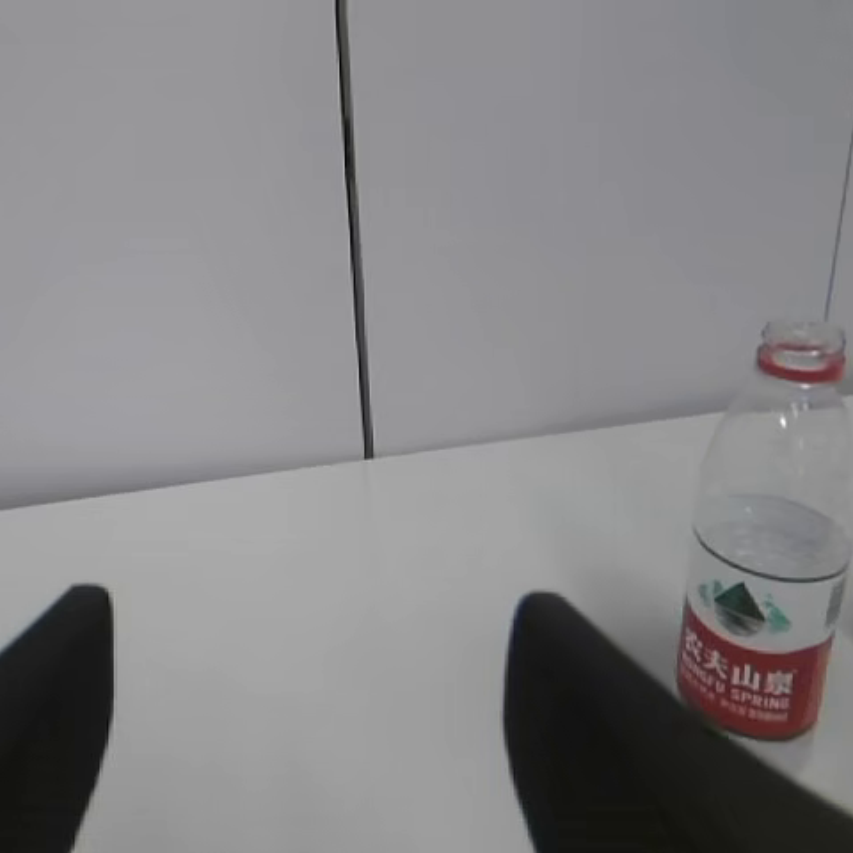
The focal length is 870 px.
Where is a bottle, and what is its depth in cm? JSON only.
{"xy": [782, 484], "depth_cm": 35.2}
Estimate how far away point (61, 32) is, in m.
0.562
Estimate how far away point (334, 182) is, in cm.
62.5
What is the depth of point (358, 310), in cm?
67.1
